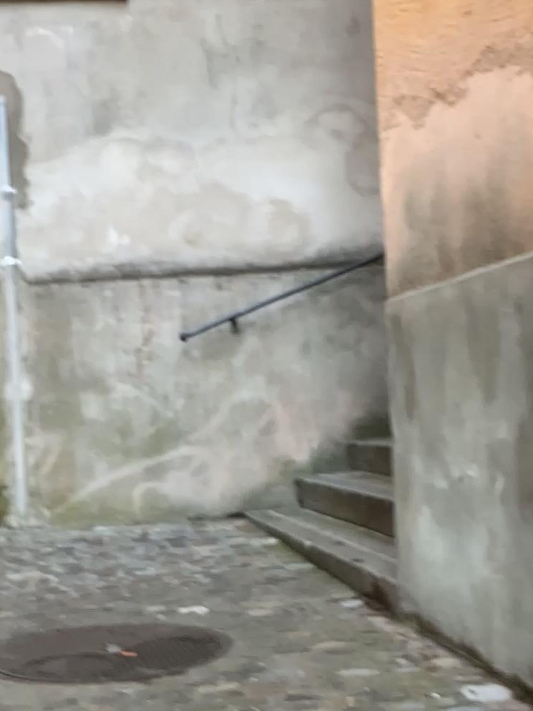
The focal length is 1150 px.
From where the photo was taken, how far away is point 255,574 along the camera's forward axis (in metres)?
4.15

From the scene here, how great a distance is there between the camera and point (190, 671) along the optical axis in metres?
2.91

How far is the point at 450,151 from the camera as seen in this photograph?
3.01 m

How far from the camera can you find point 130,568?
14.4ft

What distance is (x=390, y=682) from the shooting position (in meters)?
2.75

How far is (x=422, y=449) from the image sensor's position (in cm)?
325

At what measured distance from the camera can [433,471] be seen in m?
3.17

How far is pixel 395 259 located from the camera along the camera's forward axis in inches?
132
